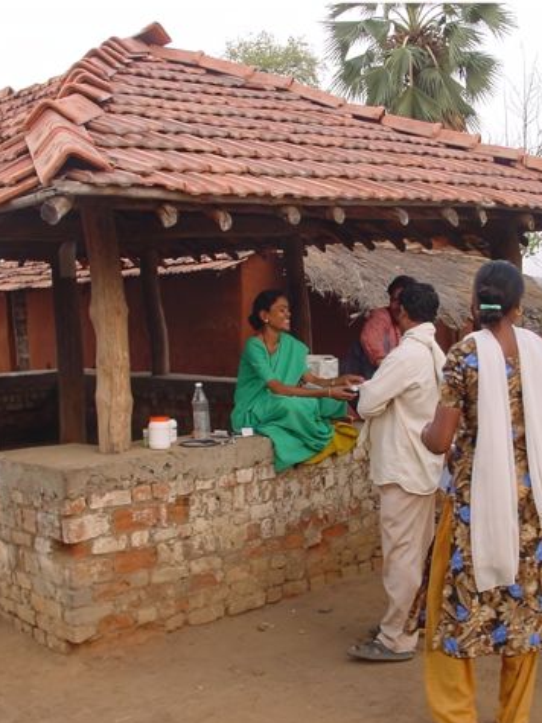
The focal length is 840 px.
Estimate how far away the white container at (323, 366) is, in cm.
570.3
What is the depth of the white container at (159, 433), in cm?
469.5
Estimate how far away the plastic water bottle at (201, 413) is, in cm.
502.0
